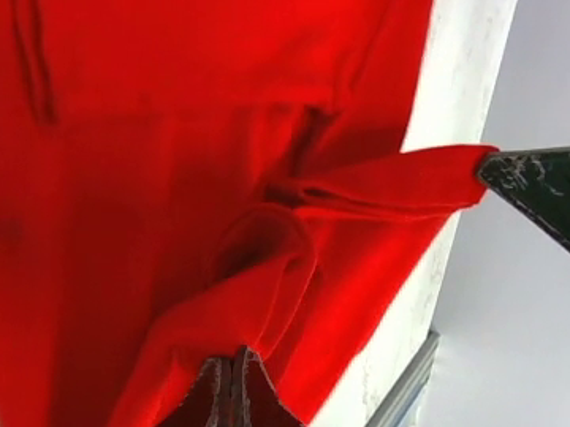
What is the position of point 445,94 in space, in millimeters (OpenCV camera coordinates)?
(110, -81, 447)

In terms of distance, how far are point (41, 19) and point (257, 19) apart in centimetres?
7.8

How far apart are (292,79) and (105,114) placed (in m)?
0.08

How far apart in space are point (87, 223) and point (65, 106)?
0.104ft

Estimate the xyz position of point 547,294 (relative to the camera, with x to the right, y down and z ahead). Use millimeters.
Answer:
(283, 89, 687)

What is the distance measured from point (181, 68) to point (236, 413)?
0.347 feet

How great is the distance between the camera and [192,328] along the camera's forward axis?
0.597ft

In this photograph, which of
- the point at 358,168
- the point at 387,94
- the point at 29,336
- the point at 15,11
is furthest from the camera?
the point at 387,94

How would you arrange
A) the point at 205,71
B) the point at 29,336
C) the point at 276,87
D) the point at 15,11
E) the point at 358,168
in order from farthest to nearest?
1. the point at 358,168
2. the point at 276,87
3. the point at 205,71
4. the point at 29,336
5. the point at 15,11

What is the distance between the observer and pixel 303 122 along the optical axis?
23.6cm

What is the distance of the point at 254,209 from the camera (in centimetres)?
21.7

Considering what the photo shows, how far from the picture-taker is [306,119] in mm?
238

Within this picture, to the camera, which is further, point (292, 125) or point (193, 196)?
point (292, 125)

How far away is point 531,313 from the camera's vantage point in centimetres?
70.6

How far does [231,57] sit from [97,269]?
7.5 cm

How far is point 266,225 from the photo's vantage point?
0.22 meters

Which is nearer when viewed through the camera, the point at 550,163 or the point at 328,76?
the point at 328,76

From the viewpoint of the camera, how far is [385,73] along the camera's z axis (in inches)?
10.77

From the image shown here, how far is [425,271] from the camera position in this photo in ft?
1.92

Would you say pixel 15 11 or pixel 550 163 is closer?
pixel 15 11

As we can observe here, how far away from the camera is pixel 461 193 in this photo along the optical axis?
0.28 m

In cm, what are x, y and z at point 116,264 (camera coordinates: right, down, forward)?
(-4.7, 1.4, 16.9)

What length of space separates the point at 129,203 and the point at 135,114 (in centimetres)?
2.4
